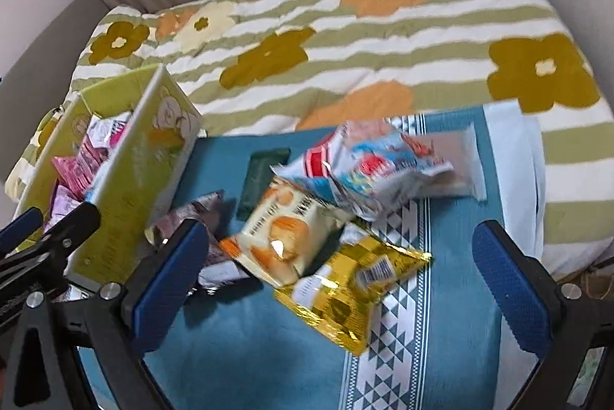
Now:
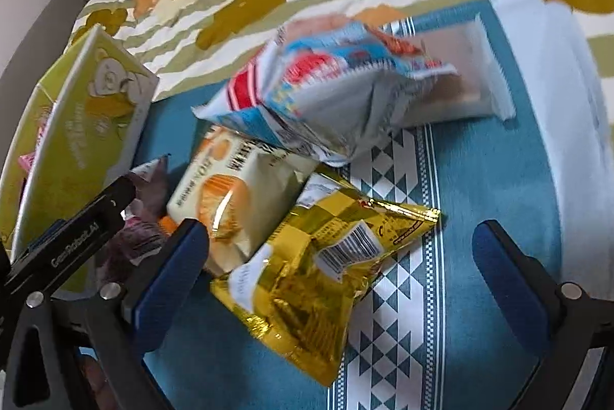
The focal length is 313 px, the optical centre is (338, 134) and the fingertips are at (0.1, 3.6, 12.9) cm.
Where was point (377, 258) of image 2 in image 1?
[389, 280]
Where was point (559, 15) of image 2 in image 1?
[530, 128]
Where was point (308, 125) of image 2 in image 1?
[365, 197]
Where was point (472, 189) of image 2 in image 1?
[453, 243]
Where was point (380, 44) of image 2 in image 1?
[410, 149]
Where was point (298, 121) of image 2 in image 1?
[360, 194]
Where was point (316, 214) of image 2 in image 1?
[359, 249]
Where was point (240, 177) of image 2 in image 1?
[303, 220]
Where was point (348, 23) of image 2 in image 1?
[390, 130]
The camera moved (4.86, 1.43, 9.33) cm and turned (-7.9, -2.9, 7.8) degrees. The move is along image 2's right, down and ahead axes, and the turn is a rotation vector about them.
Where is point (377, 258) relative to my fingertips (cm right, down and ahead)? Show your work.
In image 1: (389, 280)
Lens distortion: too large to triangulate
Estimated depth: about 15.4 cm
Right of the camera: about 2.1 cm
Down from the camera: about 6.5 cm
Offset = (right, down, depth) - fingertips = (2.1, 6.5, 15.4) - (0.1, 3.6, 12.9) = (2.0, 2.9, 2.5) cm
Between the fingers? no
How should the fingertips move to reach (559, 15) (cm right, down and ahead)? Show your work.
In image 1: (530, 128)
Lens distortion: too large to triangulate
Estimated depth: about 17.4 cm
Right of the camera: about 16.1 cm
Down from the camera: about -8.6 cm
Offset = (right, down, depth) - fingertips = (16.1, -8.6, 17.4) - (0.1, 3.6, 12.9) = (16.0, -12.2, 4.5) cm
Between the fingers? no
